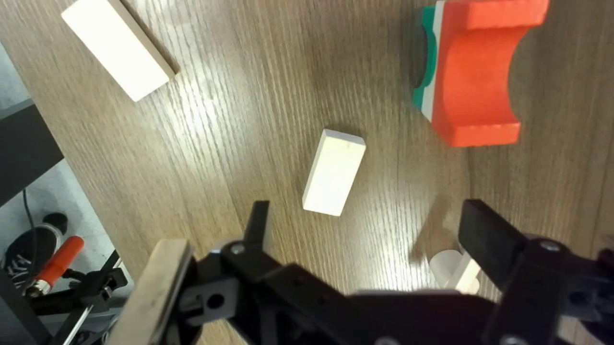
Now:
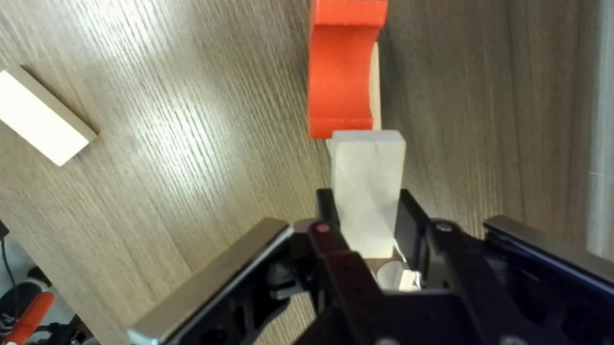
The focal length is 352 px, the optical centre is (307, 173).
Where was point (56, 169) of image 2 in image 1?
[127, 106]
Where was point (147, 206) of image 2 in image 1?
[212, 157]
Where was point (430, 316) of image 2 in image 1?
on the gripper
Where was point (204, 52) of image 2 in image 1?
out of view
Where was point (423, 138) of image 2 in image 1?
hidden
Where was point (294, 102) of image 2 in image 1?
[386, 66]
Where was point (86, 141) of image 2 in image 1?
[167, 78]
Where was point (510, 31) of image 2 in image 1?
out of view
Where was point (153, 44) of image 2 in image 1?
out of view
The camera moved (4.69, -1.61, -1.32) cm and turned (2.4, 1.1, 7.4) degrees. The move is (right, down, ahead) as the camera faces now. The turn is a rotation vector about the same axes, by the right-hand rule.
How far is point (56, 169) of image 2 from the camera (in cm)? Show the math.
Match in image 1: (127, 106)
Lens distortion: small
With the camera's turn undone = (127, 106) rotated by (-2.4, -1.1, -7.4) degrees = (113, 145)
Parallax in x = 113 − 56 = 57 px
Pixels from centre = 113 − 307 = -194 px
Depth = (focal length × move right − pixels from centre × move ahead) / parallax = (352 × 4.69 − (-194) × (-1.32)) / 57 = (1650.88 − 256.08) / 57 = 1394.8 / 57 = 24.5 cm
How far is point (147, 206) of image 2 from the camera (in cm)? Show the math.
Match in image 1: (212, 157)
Lens distortion: small
With the camera's turn undone = (212, 157) rotated by (-2.4, -1.1, -7.4) degrees = (204, 185)
Parallax in x = 204 − 147 = 57 px
Pixels from centre = 204 − 307 = -103 px
Depth = (focal length × move right − pixels from centre × move ahead) / parallax = (352 × 4.69 − (-103) × (-1.32)) / 57 = (1650.88 − 135.96) / 57 = 1514.92 / 57 = 26.6 cm
